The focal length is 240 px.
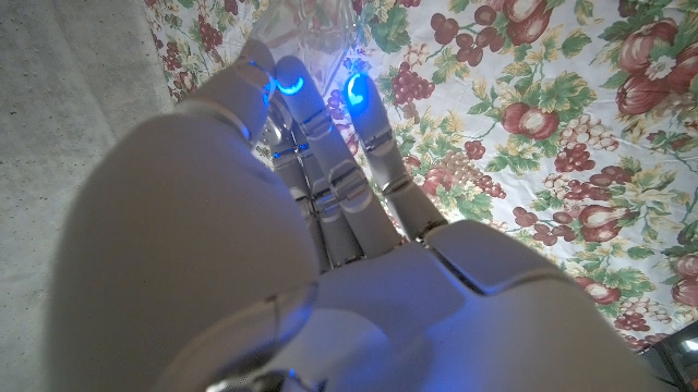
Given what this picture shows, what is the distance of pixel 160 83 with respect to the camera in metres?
0.85

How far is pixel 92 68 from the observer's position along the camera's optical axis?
698 millimetres

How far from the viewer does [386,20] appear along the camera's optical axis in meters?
0.50

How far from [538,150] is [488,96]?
14.8 centimetres

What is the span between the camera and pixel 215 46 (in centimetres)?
70.2

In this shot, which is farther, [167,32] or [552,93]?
[167,32]

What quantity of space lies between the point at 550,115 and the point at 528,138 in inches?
1.93

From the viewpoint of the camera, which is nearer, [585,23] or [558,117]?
[585,23]

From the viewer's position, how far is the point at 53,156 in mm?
682

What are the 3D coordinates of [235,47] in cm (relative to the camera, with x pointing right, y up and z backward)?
(-30.1, 39.5, -67.7)

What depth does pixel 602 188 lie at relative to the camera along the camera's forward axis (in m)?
0.49

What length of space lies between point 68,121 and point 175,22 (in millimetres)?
395

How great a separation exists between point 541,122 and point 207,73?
0.89 meters

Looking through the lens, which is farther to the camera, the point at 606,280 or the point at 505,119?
the point at 606,280

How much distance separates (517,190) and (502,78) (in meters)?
0.23

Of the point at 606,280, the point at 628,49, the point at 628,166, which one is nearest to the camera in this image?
the point at 628,49

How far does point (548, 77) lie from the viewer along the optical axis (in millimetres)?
446

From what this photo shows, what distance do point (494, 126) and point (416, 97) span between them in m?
0.17

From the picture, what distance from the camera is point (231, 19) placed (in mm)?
639

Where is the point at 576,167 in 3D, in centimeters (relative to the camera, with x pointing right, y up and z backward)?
(46.9, 6.4, -49.1)

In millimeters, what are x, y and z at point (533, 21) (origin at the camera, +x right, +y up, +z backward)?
(327, 286, -419)

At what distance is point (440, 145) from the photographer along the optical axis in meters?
0.57

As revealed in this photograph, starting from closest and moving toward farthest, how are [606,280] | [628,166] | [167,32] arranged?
[628,166], [606,280], [167,32]
